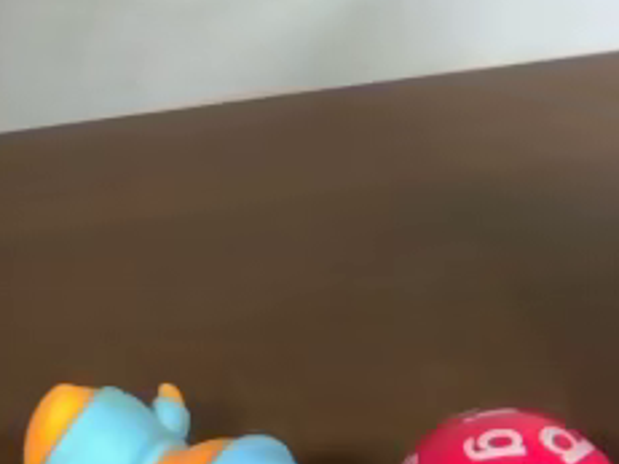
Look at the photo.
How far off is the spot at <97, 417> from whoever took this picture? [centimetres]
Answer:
approximately 28.1 cm
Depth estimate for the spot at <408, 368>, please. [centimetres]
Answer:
approximately 37.4 cm
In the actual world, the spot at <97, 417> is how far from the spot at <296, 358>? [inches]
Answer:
approximately 4.7 in
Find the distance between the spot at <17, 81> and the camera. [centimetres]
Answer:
approximately 58.8 cm
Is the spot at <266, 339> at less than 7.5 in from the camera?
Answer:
no
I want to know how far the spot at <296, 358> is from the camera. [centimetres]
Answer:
approximately 38.2 cm
